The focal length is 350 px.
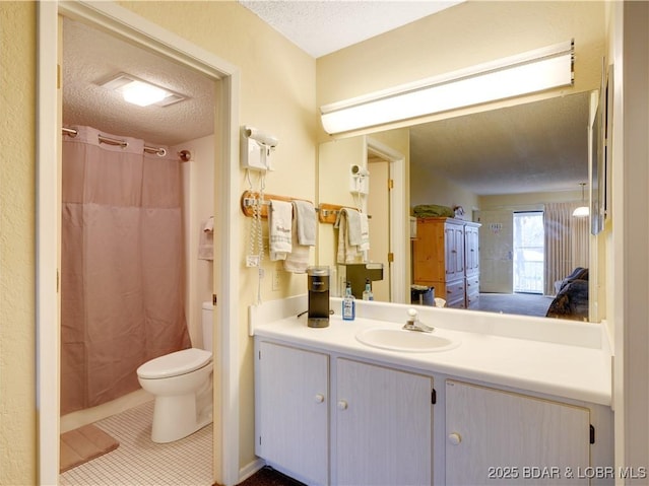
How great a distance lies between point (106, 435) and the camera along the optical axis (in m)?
2.24

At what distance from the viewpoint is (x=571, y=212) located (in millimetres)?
1560

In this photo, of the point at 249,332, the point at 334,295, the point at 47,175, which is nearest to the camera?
the point at 47,175

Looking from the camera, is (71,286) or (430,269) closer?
(430,269)

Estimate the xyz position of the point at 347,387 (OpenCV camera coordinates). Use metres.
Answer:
(0.10, 0.60, 1.48)

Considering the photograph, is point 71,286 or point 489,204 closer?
point 489,204

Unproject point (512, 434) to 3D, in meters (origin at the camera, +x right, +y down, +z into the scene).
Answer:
(0.60, 0.62, 1.14)

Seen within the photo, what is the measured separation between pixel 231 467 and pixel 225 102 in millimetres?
1755

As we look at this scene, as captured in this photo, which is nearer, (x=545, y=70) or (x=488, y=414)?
(x=488, y=414)

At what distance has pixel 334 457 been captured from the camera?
1.52 meters

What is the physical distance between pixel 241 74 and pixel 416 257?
1321 mm

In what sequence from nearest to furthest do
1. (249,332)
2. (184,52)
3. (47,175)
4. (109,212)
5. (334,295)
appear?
(47,175) → (184,52) → (249,332) → (334,295) → (109,212)

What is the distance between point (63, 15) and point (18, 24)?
0.62ft

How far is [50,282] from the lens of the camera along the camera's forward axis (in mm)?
1114

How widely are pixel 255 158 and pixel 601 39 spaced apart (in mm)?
1553

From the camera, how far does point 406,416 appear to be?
1.34 metres

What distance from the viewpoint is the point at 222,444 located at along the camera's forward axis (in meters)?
1.70

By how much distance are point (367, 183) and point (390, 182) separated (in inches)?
5.7

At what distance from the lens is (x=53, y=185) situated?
1120mm

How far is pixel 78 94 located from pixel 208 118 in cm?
80

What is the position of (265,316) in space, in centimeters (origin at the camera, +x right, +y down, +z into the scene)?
(-31, 39, 188)

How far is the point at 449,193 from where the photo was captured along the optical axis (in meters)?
1.88

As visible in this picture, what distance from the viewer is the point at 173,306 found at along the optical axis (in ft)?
9.88
